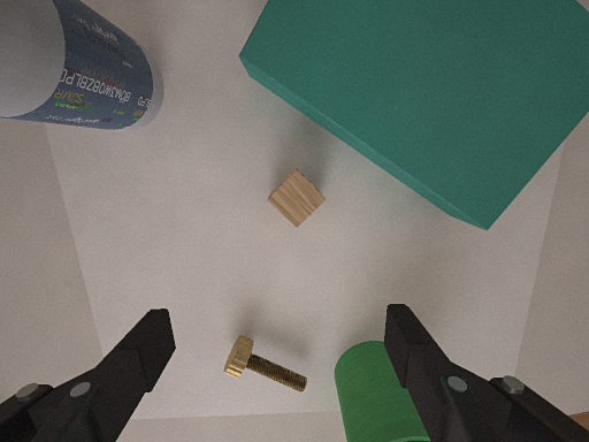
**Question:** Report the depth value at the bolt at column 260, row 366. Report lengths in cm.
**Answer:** The bolt at column 260, row 366 sits about 21 cm away.

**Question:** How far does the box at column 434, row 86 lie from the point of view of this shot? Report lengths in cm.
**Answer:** Looks like 14 cm.

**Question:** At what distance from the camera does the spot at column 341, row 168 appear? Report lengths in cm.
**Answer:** It's roughly 19 cm from the lens.

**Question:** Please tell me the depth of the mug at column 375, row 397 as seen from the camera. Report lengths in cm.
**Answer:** Its depth is about 18 cm.

